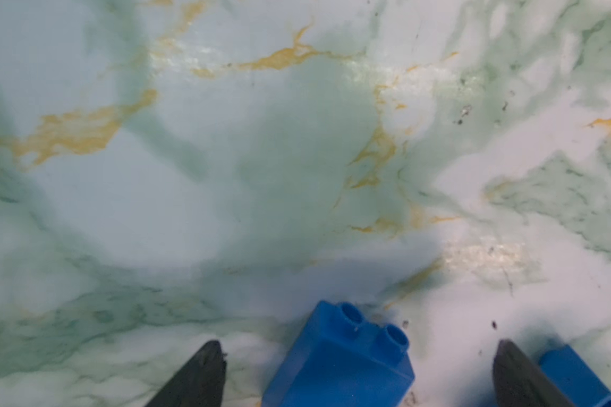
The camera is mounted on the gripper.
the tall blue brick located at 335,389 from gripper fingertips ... 9 millimeters
